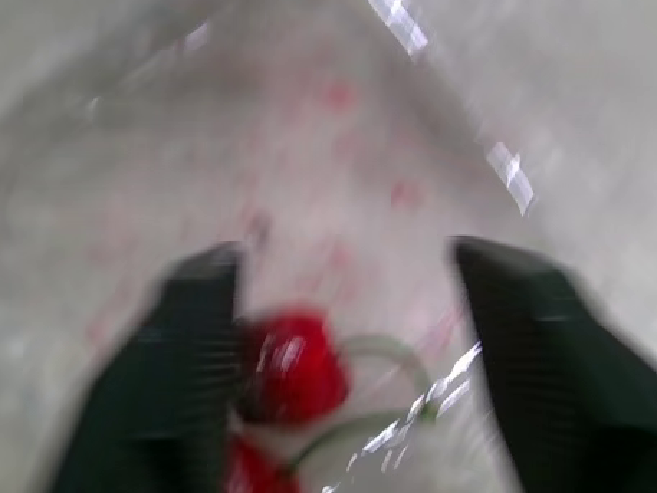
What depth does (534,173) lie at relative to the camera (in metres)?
0.158

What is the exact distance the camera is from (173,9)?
135mm

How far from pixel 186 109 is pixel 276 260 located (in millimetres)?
45

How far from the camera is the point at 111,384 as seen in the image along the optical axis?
0.230 ft

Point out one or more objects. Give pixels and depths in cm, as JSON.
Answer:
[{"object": "cherries", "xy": [298, 368], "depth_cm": 12.9}]

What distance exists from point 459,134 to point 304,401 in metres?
0.081

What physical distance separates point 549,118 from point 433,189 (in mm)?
38

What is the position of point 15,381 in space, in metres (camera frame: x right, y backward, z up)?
(-0.078, -0.137, -0.034)

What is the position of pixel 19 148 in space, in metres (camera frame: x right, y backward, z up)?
(-0.075, -0.132, 0.024)

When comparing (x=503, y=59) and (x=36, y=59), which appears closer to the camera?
(x=36, y=59)

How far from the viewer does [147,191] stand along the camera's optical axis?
5.52 inches

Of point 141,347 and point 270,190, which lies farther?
point 270,190

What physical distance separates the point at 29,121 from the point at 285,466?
10.7cm

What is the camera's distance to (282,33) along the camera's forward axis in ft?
0.468

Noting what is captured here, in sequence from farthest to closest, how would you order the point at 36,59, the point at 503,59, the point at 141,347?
the point at 503,59 > the point at 36,59 > the point at 141,347

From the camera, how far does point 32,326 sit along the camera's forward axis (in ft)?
0.451

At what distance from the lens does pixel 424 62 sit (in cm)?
15.0

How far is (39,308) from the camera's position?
0.451 feet
